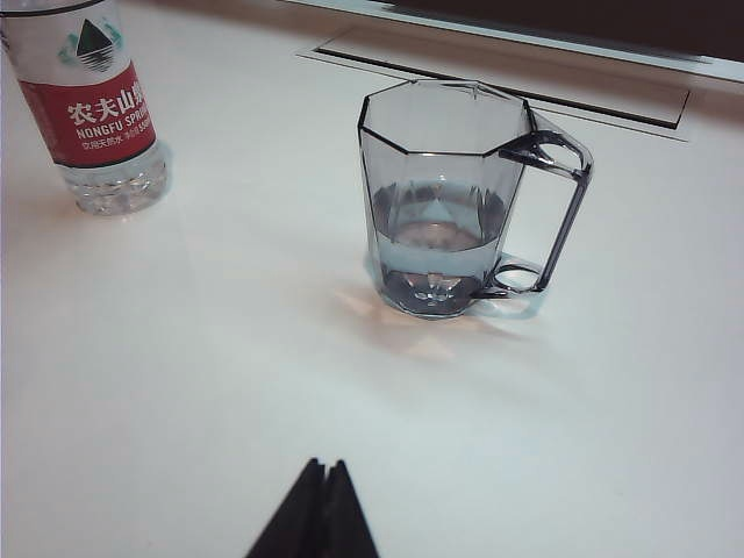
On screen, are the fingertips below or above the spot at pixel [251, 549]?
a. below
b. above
b
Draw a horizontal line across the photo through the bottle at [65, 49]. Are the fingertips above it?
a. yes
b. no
b
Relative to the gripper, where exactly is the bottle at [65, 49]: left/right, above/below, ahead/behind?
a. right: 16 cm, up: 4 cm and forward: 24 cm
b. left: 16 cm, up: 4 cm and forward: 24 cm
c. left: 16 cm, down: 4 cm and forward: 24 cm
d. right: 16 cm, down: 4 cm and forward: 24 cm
b
